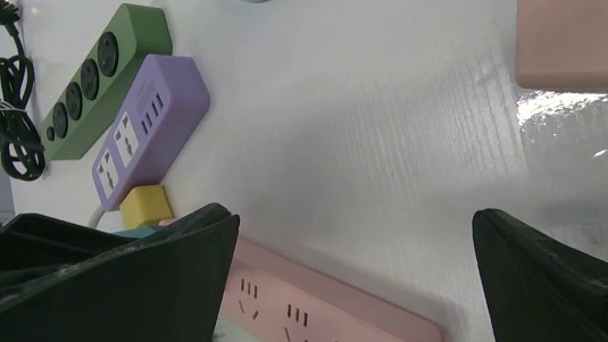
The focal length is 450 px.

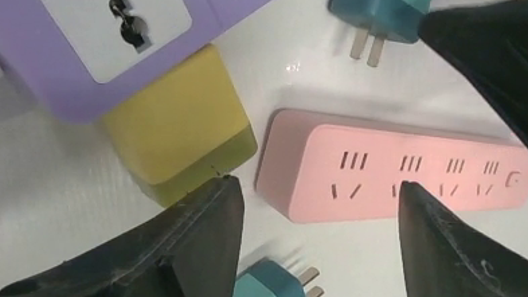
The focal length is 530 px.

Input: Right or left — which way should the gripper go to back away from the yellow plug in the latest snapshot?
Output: right
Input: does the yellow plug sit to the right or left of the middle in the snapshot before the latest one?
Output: left
